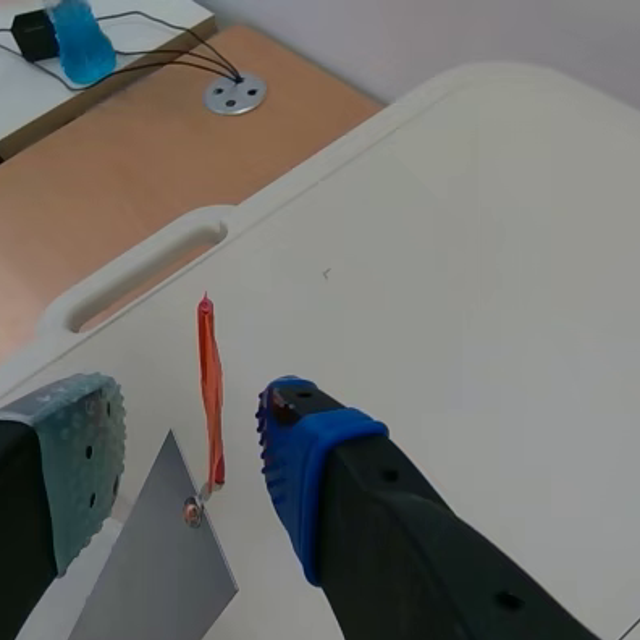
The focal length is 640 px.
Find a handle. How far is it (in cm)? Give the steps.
Position in the image: (202, 227)
Endpoints: (38, 331), (233, 209)
Apparent size = sqrt((233 - 38)^2 + (331 - 209)^2) = 230 px
Actual size ≈ 12.8 cm
Distance = focal length * actual size / apparent size = 640 * 12.8 / 230 = 35.6 cm
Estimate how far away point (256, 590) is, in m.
0.258
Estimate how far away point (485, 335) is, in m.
0.300
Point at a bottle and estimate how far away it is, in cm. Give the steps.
Position in the image: (84, 47)
Endpoints: (59, 44), (103, 33)
Apparent size = sqrt((103 - 59)^2 + (44 - 33)^2) = 45 px
Actual size ≈ 5.7 cm
Distance = focal length * actual size / apparent size = 640 * 5.7 / 45 = 81.1 cm
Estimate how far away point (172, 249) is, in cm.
36.3
